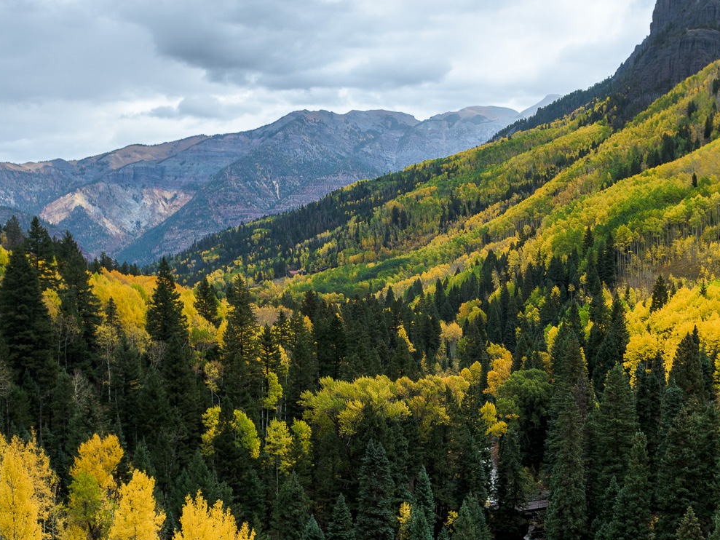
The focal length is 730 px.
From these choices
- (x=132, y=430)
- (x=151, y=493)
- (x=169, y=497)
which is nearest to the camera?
(x=151, y=493)

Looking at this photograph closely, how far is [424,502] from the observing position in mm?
73999

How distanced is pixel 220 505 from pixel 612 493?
117ft

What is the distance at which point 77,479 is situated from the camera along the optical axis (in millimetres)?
55418

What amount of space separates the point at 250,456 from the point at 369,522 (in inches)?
574

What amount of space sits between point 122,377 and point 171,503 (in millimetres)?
22829

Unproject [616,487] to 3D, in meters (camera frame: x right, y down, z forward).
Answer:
(23.85, 20.39, 64.24)

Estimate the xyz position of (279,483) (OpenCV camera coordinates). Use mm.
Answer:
(-8134, 22612, 77895)

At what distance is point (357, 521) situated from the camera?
66716 millimetres

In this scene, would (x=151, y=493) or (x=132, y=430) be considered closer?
(x=151, y=493)

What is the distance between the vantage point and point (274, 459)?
78819 millimetres

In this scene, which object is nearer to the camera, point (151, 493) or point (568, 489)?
point (151, 493)

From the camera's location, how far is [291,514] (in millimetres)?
66214

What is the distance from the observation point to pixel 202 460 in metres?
65.8

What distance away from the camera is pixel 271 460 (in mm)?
78737

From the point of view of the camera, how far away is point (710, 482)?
178ft

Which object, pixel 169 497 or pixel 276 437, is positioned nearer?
pixel 169 497

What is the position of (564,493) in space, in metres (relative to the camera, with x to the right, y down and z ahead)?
(19.43, 21.36, 66.24)

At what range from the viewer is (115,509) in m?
52.2

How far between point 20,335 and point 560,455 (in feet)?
184

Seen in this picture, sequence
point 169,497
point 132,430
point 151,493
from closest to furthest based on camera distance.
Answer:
point 151,493 → point 169,497 → point 132,430

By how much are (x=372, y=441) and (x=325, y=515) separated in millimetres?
9437

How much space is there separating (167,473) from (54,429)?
10589 mm
